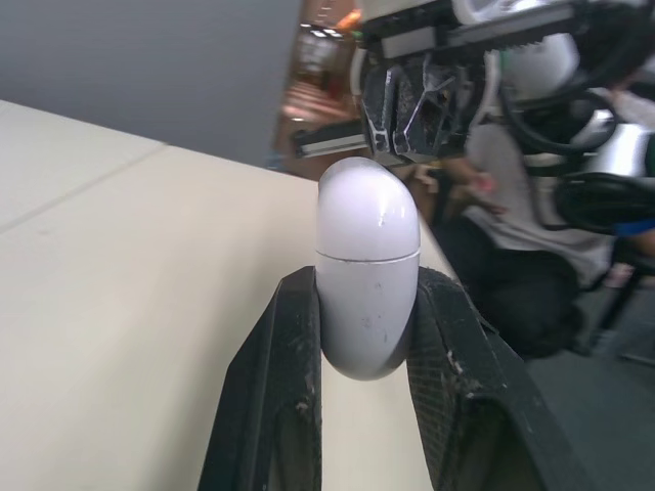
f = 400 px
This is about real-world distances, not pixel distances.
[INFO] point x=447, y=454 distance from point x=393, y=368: 2.0 centimetres
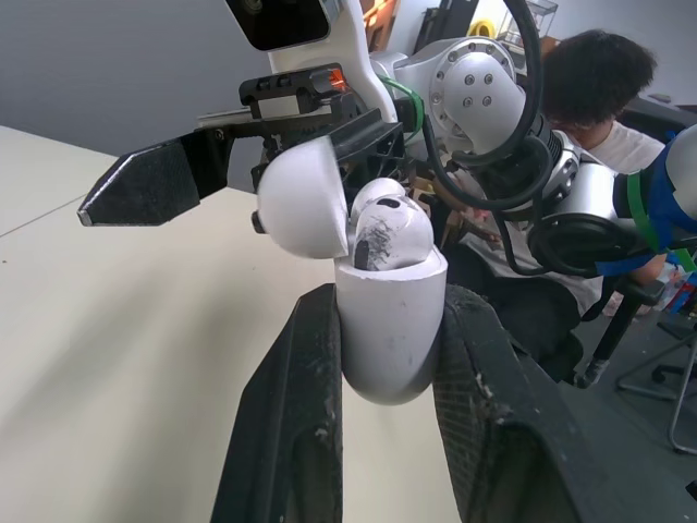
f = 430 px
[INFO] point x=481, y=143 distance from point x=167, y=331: 23.7 centimetres
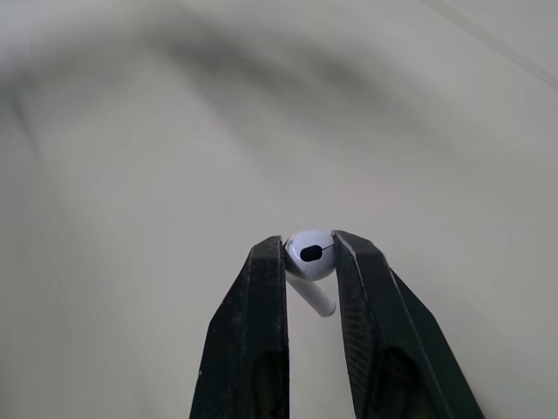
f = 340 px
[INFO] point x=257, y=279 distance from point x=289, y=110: 18.2 centimetres
